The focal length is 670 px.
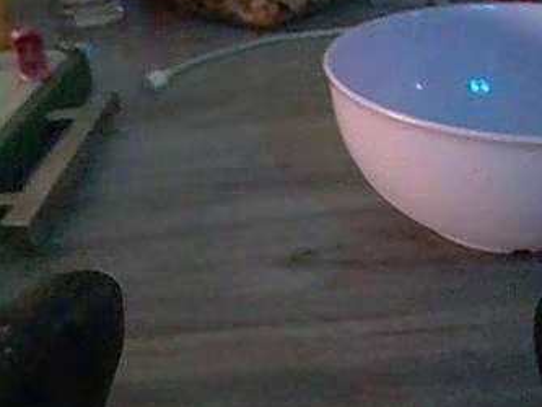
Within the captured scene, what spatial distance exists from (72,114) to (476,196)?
20.6 centimetres

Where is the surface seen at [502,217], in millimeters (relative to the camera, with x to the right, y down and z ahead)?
(67, 4, 193)

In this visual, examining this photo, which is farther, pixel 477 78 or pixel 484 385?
pixel 477 78

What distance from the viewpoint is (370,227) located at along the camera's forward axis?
0.781 feet

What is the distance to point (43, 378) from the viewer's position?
0.07m

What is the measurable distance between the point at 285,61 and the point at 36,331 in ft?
1.11

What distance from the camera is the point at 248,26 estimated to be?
0.47 metres

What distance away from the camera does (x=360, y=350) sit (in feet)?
0.61

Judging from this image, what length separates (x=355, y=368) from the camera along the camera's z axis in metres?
0.18

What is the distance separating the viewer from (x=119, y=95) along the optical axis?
0.37 meters

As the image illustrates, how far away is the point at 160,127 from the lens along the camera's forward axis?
1.075 ft

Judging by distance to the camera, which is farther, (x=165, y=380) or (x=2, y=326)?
(x=165, y=380)

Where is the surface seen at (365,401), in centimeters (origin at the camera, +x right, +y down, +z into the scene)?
(2.4, 5.2, 16.9)

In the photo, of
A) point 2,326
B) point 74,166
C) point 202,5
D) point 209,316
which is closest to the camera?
point 2,326

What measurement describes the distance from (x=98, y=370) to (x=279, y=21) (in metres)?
0.41

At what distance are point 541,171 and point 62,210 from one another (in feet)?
0.58

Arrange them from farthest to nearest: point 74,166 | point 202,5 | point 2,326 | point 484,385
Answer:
1. point 202,5
2. point 74,166
3. point 484,385
4. point 2,326

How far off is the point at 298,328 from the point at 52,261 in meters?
0.09

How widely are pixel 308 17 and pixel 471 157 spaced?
328 mm

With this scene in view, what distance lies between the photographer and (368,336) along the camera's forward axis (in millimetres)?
190

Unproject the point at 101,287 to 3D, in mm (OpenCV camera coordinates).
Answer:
(-24, 12, 93)

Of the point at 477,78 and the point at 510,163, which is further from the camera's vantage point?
the point at 477,78

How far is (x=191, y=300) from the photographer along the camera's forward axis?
211 millimetres
